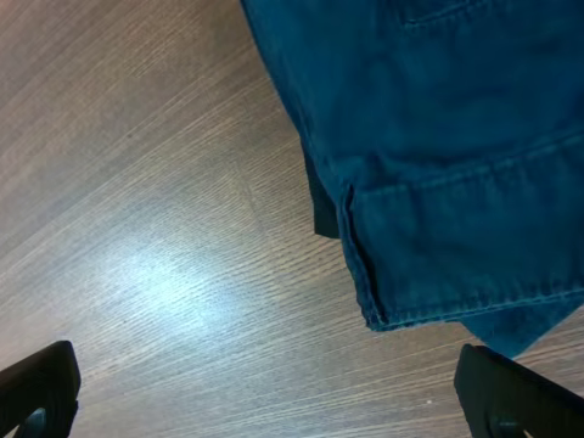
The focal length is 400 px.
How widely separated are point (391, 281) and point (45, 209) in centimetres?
36.2

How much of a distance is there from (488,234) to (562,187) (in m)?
0.023

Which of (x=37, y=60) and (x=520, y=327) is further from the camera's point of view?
(x=37, y=60)

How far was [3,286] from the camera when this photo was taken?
391 millimetres

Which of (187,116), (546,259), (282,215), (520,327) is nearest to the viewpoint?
(546,259)

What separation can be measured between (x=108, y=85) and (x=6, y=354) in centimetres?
29.5

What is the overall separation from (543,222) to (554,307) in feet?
0.091

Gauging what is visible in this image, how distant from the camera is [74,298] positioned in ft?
1.152

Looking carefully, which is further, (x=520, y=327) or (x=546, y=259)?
(x=520, y=327)

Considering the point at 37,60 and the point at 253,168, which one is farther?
the point at 37,60

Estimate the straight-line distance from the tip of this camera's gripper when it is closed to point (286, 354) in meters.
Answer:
0.189

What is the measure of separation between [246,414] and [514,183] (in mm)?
251

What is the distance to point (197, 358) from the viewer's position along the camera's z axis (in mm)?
302

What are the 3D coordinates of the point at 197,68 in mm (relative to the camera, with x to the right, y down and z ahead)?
(-71, -113, 294)

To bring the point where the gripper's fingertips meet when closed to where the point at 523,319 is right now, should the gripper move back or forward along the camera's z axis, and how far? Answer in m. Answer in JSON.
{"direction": "forward", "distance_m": 0.031}

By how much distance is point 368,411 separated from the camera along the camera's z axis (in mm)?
254

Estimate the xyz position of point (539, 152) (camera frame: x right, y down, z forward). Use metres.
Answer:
(0.069, -0.019, 0.112)

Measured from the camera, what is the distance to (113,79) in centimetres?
32.6

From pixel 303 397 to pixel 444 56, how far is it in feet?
0.755

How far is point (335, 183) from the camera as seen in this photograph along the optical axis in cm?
13.6

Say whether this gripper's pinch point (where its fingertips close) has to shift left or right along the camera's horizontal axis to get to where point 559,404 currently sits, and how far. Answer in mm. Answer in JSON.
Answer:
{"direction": "right", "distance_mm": 48}

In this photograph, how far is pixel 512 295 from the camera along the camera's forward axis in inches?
4.19

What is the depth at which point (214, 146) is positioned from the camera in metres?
0.291

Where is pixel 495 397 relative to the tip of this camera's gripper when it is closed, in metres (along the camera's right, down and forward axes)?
(0.045, 0.002, -0.013)

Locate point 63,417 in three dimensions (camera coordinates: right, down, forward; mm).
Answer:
(-52, 45, 86)

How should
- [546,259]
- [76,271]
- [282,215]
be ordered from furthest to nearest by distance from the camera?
[76,271], [282,215], [546,259]

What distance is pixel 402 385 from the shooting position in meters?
0.245
